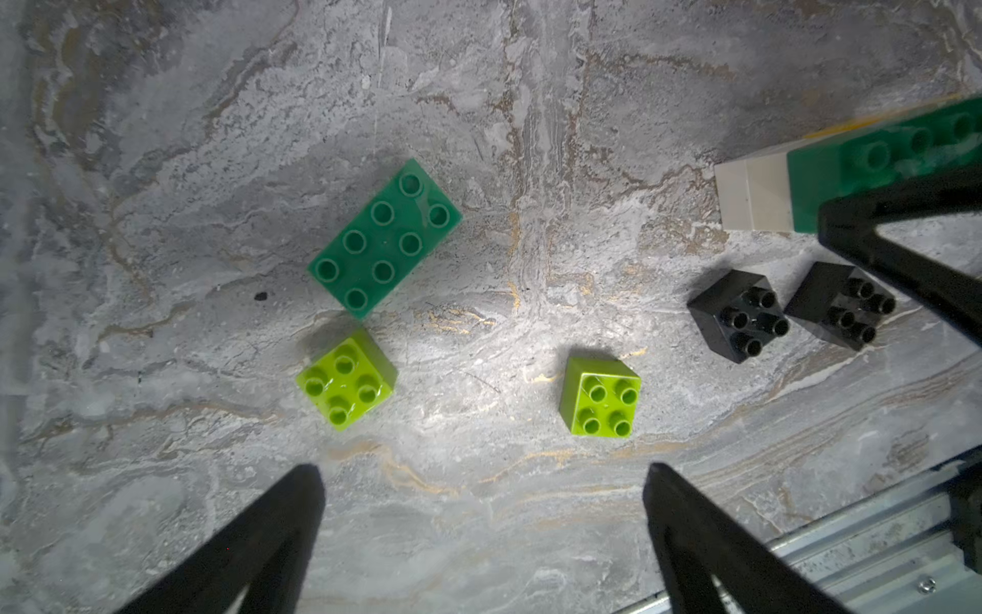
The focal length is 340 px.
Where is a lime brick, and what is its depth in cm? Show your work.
Pixel: (349, 380)
Opposite edges: (328, 353), (370, 408)
Size in the image = sqrt((370 - 328)^2 + (408 - 353)^2) = 69 px
Physical size: about 3.0 cm
Depth = focal length * physical size / size in the image = 340 * 3.0 / 69 = 14.8 cm
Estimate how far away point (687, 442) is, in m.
0.204
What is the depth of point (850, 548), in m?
0.231
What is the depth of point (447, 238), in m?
0.168
